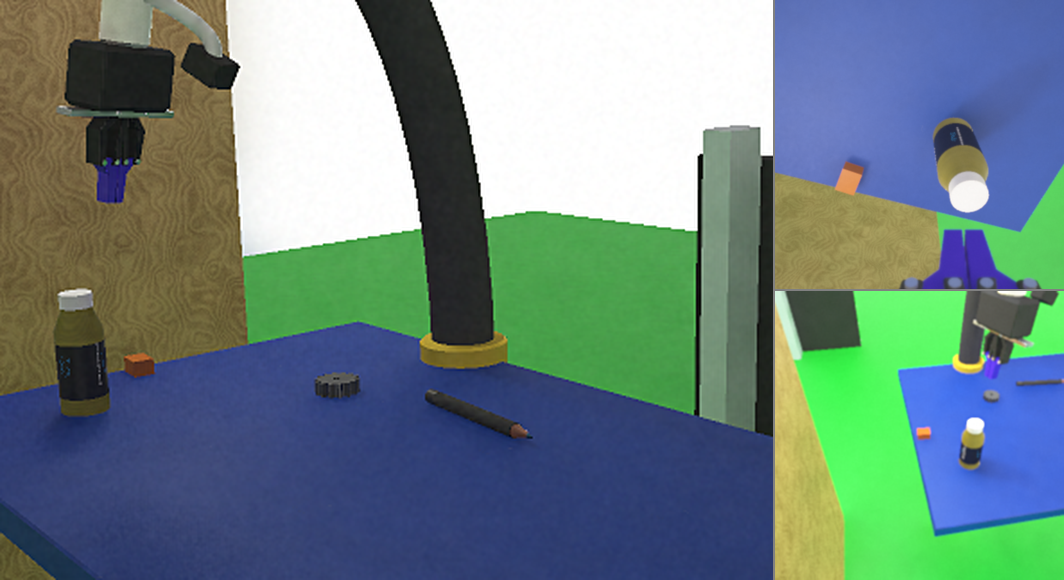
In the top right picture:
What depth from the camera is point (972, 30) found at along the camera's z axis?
280mm

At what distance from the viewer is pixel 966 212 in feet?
1.232

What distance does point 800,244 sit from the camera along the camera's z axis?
0.620 metres

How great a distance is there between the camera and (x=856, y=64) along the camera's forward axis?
0.961 ft

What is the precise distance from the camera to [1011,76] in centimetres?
29.8

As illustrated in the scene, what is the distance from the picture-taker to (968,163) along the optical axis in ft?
0.788

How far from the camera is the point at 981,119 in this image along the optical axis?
31.9 cm
